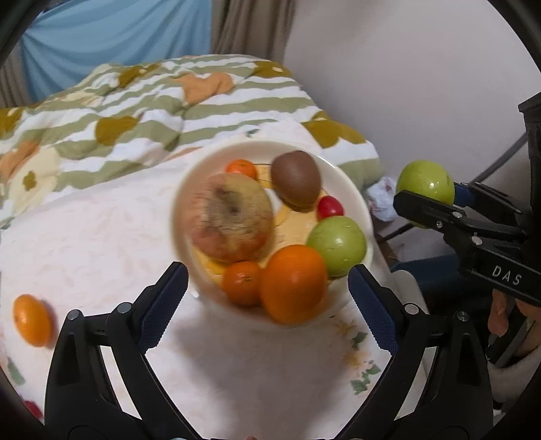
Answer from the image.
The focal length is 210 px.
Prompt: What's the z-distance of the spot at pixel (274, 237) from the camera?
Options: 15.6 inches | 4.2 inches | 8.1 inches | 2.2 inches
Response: 8.1 inches

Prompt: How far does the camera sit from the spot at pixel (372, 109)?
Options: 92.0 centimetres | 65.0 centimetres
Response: 65.0 centimetres

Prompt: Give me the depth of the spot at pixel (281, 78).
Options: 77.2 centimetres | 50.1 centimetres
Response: 77.2 centimetres

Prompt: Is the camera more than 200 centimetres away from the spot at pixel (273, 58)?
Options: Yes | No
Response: No

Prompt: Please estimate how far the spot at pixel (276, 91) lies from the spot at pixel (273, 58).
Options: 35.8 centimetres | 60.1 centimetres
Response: 60.1 centimetres

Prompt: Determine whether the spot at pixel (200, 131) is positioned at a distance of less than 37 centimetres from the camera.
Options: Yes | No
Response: No

